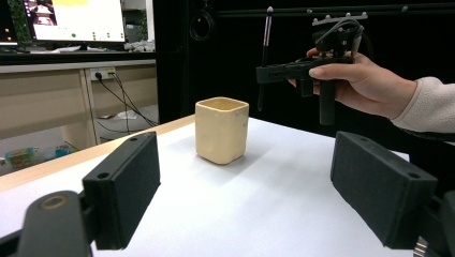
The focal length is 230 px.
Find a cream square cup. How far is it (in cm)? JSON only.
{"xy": [221, 115], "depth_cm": 40.4}
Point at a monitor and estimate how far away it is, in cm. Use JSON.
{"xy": [65, 20], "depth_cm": 163.5}
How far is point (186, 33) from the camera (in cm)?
145.5
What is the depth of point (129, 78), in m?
1.727
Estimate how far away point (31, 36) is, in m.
1.532
